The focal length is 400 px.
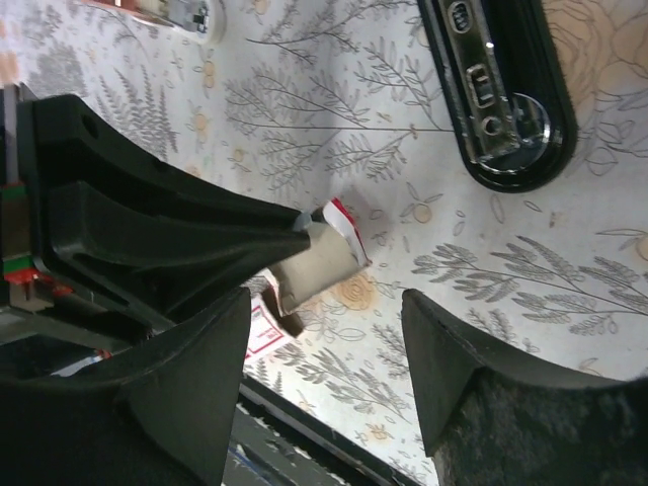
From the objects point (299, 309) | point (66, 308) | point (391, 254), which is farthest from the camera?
point (299, 309)

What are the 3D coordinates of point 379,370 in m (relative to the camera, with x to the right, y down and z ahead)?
(0.031, 0.073, 0.235)

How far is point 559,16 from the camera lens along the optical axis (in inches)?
5.37

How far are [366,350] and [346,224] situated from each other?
0.086 metres

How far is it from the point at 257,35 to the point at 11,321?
0.185 metres

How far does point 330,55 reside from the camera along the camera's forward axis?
0.197 metres

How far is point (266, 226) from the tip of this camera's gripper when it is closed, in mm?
66

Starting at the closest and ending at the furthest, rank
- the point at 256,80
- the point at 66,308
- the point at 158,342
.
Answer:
the point at 158,342, the point at 66,308, the point at 256,80

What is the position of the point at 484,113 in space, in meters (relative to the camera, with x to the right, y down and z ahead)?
(0.052, -0.045, 0.132)

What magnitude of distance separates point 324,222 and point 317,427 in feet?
0.577

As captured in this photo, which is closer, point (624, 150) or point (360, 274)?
point (624, 150)

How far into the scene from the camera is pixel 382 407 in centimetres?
24.2

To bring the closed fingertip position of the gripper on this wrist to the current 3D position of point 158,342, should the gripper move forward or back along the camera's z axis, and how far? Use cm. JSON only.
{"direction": "back", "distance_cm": 5.8}

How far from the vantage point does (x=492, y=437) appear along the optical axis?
0.067m

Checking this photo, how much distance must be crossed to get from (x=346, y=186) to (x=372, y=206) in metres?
0.018

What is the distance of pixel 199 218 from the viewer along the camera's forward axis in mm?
173

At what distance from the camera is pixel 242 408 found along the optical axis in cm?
34.9

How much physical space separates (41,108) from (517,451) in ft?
0.510

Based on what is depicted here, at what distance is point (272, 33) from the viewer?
0.705 feet

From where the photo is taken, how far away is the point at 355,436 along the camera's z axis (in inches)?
10.41

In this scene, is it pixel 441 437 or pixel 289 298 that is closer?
pixel 441 437

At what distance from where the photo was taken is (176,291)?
0.177m

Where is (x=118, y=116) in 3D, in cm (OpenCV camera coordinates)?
(-18.1, -11.4, 34.2)

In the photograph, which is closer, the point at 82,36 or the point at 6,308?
the point at 6,308

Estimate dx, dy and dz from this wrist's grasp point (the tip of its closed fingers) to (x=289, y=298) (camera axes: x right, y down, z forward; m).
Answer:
(-0.022, 0.012, 0.088)

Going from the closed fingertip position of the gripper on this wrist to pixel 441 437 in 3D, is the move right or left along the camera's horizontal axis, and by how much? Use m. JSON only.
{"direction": "right", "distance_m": 0.029}

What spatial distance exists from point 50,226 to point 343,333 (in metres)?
0.171
